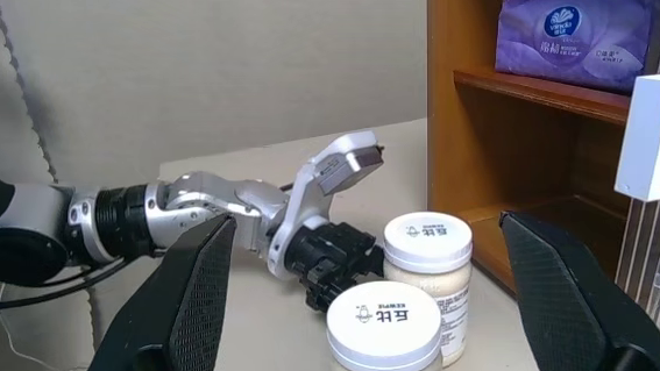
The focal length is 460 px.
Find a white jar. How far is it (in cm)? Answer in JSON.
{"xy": [382, 323], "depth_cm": 23.2}
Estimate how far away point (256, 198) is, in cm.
37.7
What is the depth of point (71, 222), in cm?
36.4
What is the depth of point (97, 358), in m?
0.07
